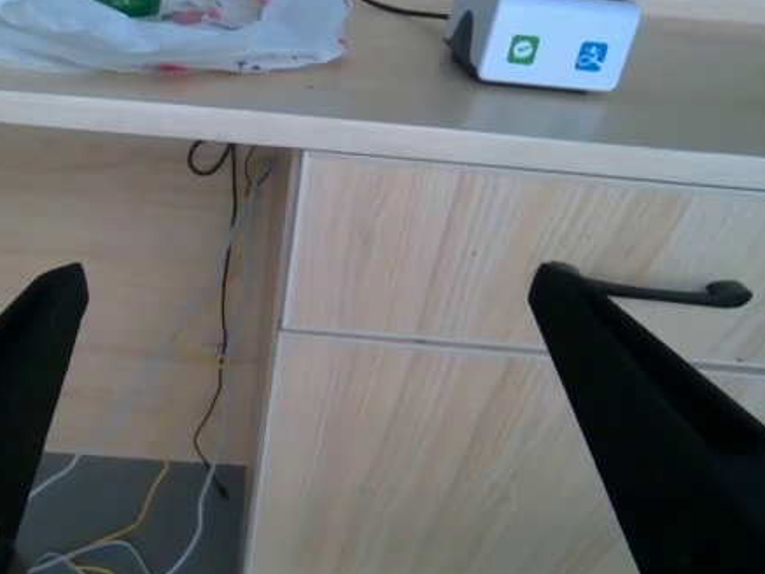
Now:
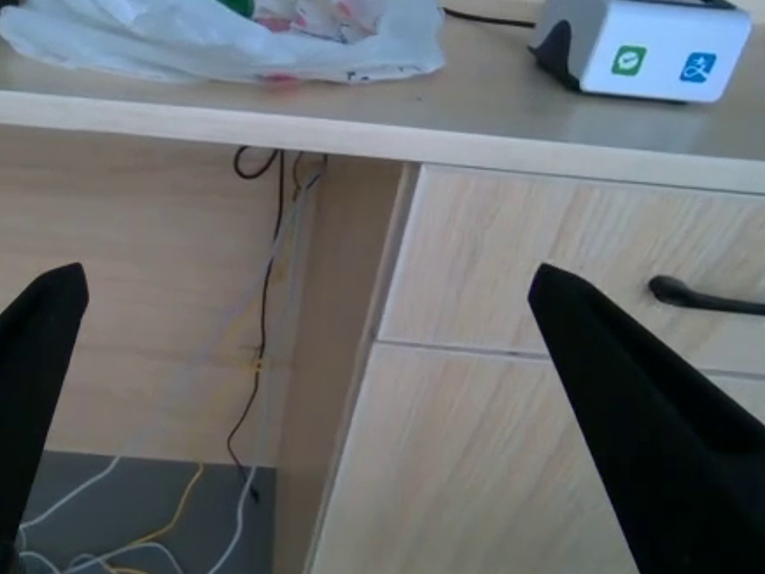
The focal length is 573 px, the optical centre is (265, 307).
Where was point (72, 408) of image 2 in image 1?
hidden
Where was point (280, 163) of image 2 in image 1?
[233, 159]
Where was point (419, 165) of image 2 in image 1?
[302, 152]
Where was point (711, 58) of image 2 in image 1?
[603, 47]
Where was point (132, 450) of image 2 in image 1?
[93, 448]
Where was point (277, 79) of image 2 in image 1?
[166, 69]
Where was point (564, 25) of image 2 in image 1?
[468, 15]
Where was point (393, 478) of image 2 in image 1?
[314, 468]
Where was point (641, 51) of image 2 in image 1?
[534, 40]
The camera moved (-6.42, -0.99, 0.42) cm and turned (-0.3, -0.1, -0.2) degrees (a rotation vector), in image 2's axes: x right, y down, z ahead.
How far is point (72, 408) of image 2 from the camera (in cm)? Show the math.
In image 1: hidden, so can't triangulate
Depth by eye ≈ 108.4 cm
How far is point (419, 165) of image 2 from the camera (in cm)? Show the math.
In image 1: (302, 152)
Lens distortion: small
With the camera's turn undone = (302, 152) rotated by (0.3, 0.1, 0.2) degrees = (304, 149)
Parallax in x = 304 − 419 = -115 px
Pixels from centre = 304 − 265 = 39 px
Depth = (focal length × move right − pixels from centre × move ahead) / parallax = (573 × (-6.42) − 39 × 0.42) / (-115) = (-3678.66 − 16.38) / (-115) = -3695.04 / (-115) = 32.1 cm
